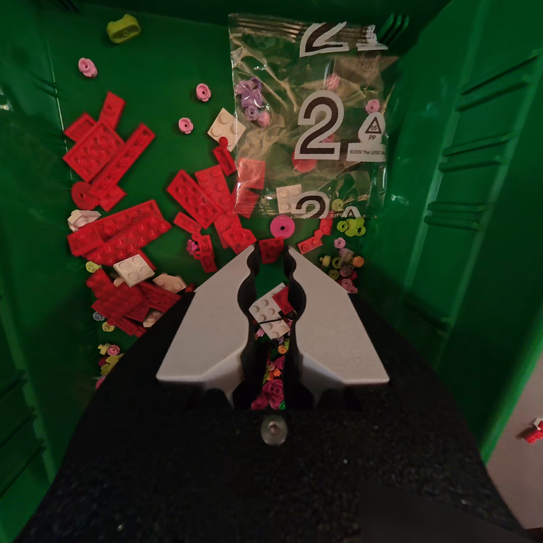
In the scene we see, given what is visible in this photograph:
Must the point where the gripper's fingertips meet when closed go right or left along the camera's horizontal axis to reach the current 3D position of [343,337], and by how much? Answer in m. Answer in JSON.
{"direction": "right", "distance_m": 0.024}

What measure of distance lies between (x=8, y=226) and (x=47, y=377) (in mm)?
83

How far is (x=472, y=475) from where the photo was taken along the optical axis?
0.047 m

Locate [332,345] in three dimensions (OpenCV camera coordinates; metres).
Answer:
(0.020, 0.024, 0.073)

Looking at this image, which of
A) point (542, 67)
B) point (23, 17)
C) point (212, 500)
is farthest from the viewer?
point (23, 17)

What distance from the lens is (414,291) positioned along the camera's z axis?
11.7 centimetres

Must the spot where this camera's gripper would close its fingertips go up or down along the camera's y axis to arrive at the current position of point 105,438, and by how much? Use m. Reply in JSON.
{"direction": "down", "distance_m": 0.053}

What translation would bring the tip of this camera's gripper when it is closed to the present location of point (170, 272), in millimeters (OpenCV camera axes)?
(-69, 16, 3)

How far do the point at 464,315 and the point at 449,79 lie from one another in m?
0.102

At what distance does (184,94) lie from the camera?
0.125m

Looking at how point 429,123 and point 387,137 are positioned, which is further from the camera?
point 387,137

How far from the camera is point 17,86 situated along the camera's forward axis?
102 millimetres

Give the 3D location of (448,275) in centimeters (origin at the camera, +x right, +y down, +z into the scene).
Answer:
(7.7, 0.2, 9.9)

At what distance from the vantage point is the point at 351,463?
0.045 metres

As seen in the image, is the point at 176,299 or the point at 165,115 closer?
the point at 165,115

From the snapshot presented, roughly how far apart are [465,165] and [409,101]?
0.056 m

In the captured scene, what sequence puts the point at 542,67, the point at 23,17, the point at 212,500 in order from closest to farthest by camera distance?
the point at 212,500
the point at 542,67
the point at 23,17

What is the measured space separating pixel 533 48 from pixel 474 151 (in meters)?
0.029

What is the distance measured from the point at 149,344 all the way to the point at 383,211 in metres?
0.140

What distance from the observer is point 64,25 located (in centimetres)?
11.2

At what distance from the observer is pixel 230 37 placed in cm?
10.9

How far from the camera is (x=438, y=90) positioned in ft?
0.343

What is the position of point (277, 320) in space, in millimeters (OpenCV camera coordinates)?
(4, 35, 163)

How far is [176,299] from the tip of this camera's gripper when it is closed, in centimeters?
7.3

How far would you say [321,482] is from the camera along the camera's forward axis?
4.3cm

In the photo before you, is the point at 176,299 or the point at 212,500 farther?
the point at 176,299

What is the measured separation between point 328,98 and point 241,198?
2.67 inches
